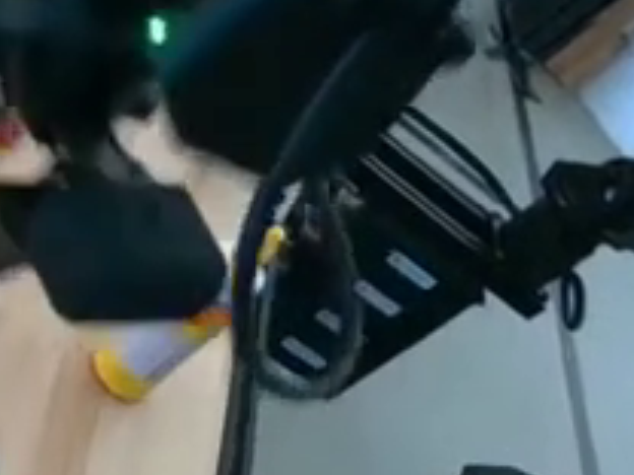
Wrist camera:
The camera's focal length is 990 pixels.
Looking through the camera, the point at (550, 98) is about three hundred ninety-seven centimetres away.
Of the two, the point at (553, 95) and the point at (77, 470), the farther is the point at (553, 95).
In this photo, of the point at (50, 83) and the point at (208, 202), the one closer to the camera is the point at (50, 83).
